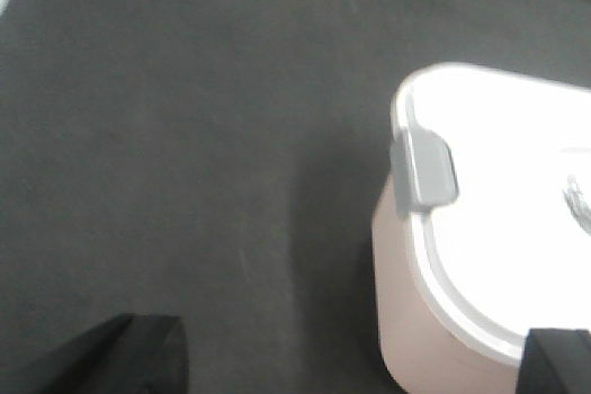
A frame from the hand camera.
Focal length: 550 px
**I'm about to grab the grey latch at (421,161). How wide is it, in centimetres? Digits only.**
3.7

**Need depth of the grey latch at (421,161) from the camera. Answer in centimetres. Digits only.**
34.6

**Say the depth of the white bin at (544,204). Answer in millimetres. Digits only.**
357

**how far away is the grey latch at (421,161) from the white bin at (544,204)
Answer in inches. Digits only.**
3.3

